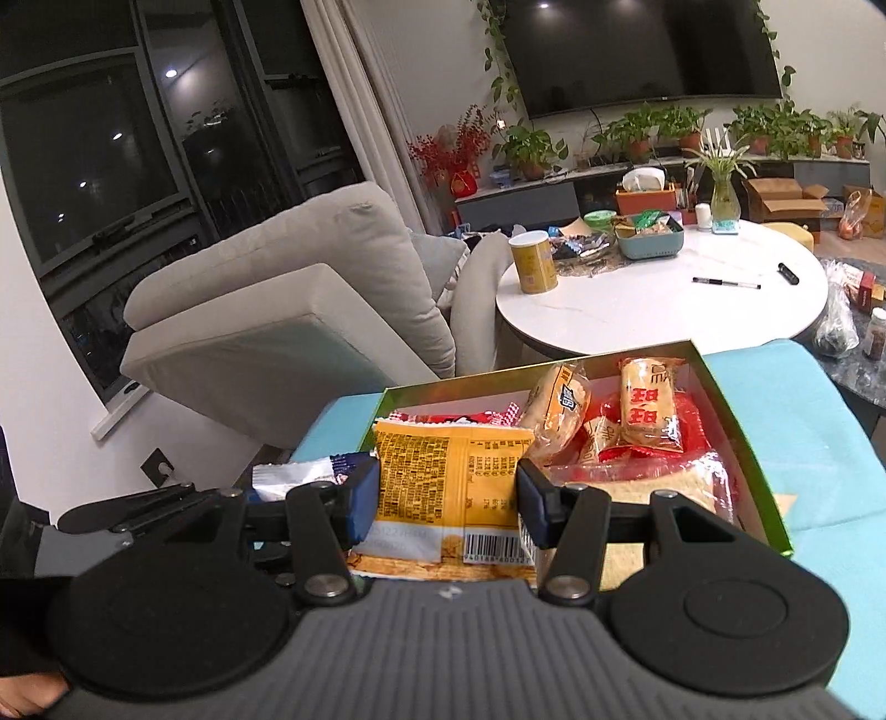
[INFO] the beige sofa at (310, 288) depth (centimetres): 43
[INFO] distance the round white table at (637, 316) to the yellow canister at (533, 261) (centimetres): 25
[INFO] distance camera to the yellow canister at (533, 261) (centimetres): 80
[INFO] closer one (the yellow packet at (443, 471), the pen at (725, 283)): yellow packet
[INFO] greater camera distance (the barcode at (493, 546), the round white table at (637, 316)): round white table
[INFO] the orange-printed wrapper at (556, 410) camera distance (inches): 11
